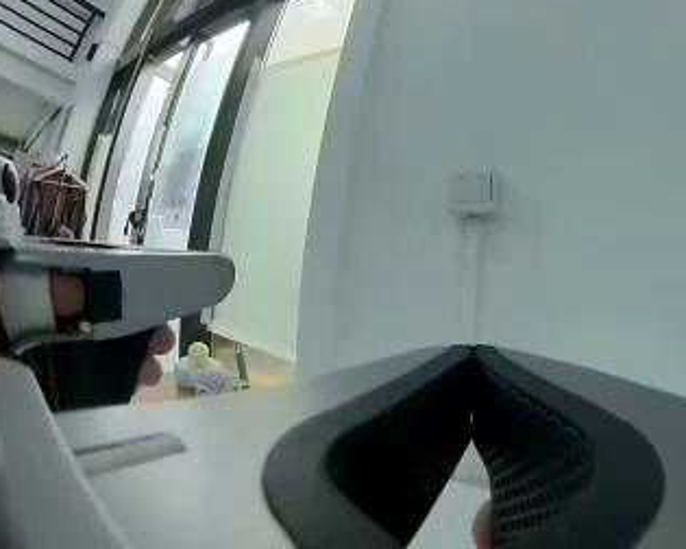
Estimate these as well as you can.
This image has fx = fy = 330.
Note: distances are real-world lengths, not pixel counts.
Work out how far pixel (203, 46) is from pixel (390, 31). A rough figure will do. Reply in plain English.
From pixel (203, 46) to pixel (390, 31) it is 73 inches.

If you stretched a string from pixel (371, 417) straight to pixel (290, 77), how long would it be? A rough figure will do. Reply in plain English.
Between pixel (371, 417) and pixel (290, 77), the distance is 63 inches.

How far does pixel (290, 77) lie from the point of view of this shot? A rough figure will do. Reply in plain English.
The distance from the camera to pixel (290, 77) is 54 inches.

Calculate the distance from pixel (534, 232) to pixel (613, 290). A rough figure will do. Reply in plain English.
The actual distance between pixel (534, 232) and pixel (613, 290) is close to 6 inches.

